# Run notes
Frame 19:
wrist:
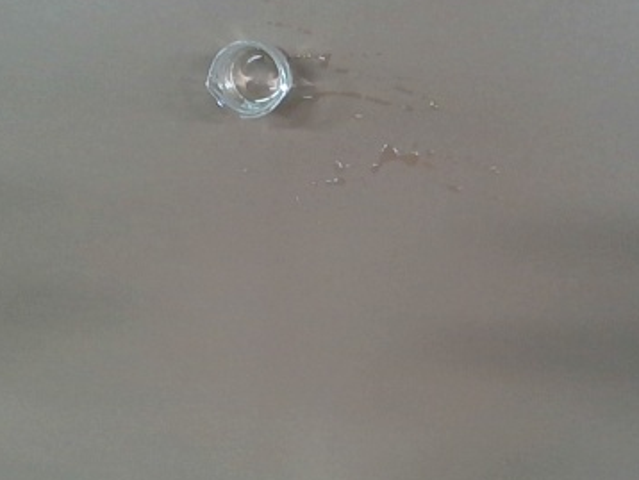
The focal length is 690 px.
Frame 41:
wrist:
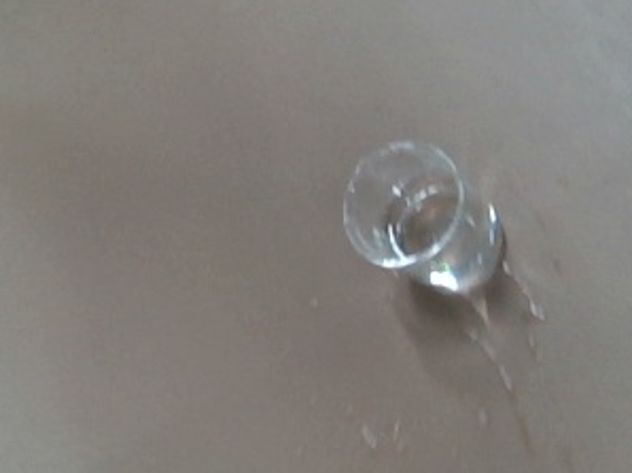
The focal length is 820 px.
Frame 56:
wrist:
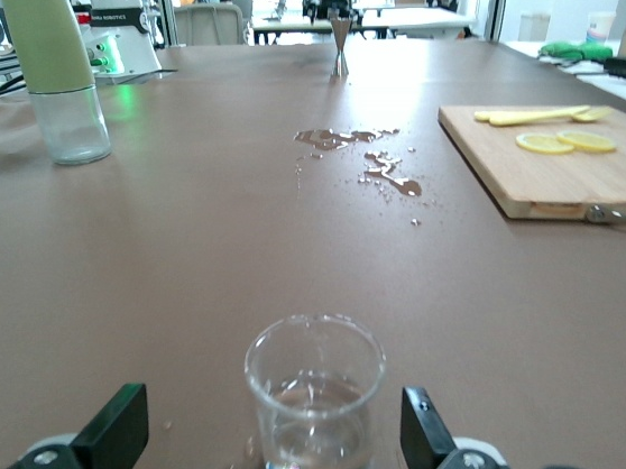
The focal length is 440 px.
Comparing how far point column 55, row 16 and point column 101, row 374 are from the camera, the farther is point column 55, row 16.
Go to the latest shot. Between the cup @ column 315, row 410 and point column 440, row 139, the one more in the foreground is the cup @ column 315, row 410.
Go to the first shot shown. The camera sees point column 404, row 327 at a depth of 548 mm.
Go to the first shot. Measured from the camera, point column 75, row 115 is 524 mm away.
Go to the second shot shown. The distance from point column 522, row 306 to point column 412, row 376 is 54 mm.
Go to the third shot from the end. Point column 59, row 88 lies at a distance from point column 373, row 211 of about 247 mm.
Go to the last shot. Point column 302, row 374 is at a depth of 220 mm.
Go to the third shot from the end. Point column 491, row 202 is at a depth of 514 mm.
